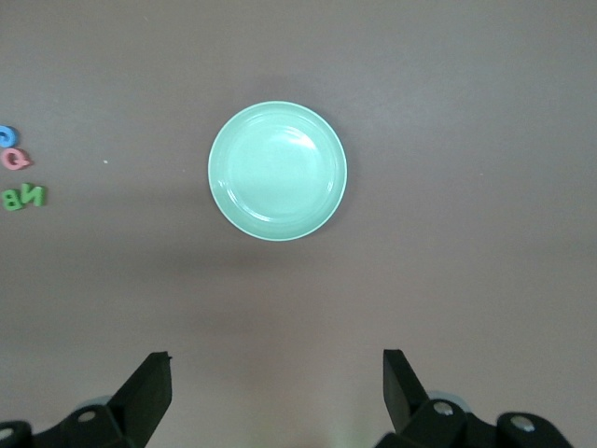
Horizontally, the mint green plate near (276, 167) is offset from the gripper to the left.
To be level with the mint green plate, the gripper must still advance thirty-nine centimetres.
